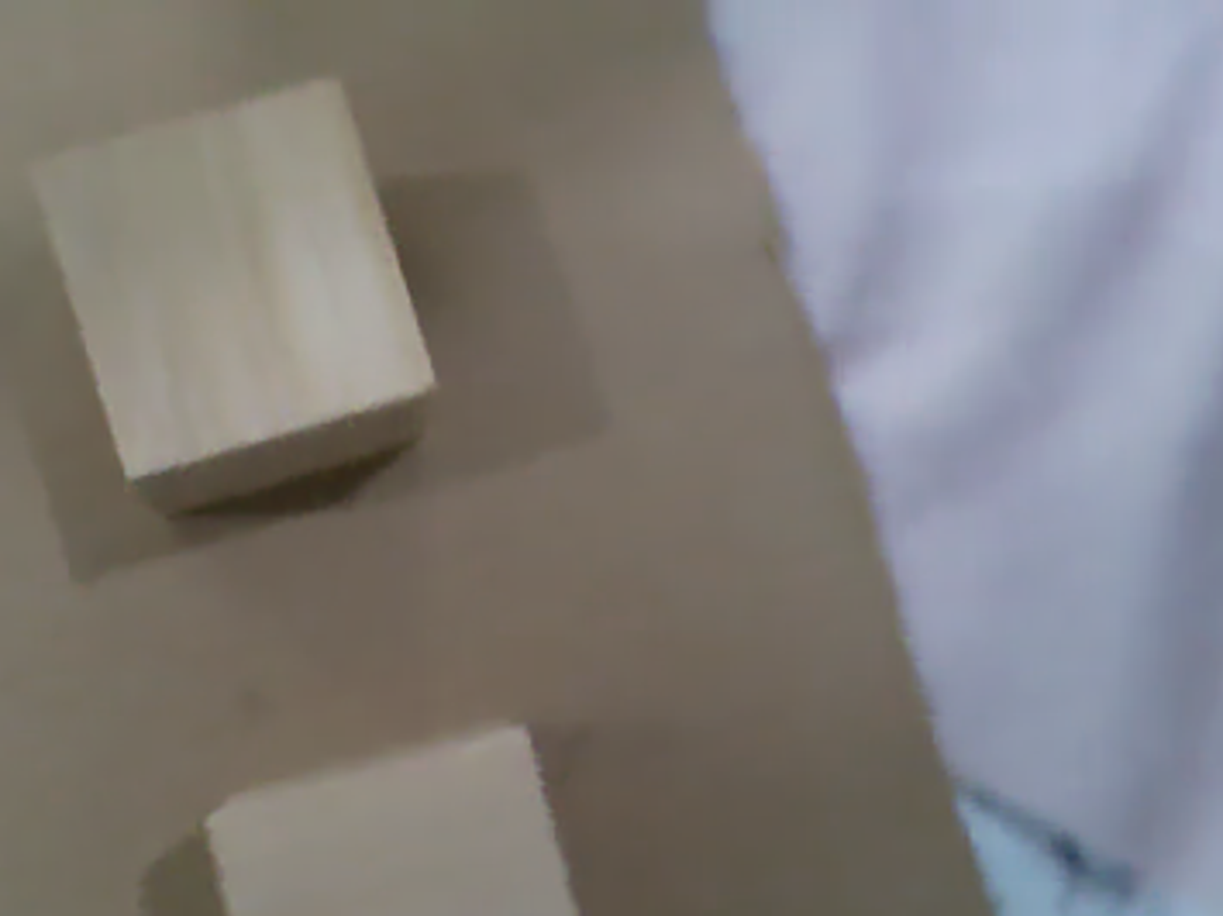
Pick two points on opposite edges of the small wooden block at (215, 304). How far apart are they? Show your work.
True size ≈ 5.8 cm
Endpoints: (88, 344), (391, 250)
Apparent size = √((391 - 88)² + (344 - 250)²) = 317 px
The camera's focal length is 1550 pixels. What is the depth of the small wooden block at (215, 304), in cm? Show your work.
Distance = focal length × true size / apparent size = 1550 × 5.8 / 317 = 28.4 cm
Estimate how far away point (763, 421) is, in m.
0.35
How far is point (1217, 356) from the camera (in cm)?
36.3
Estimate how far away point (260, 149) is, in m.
0.29
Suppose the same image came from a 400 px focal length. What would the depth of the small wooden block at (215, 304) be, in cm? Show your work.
Distance = focal length × true size / apparent size = 400 × 5.8 / 317 = 7.3 cm
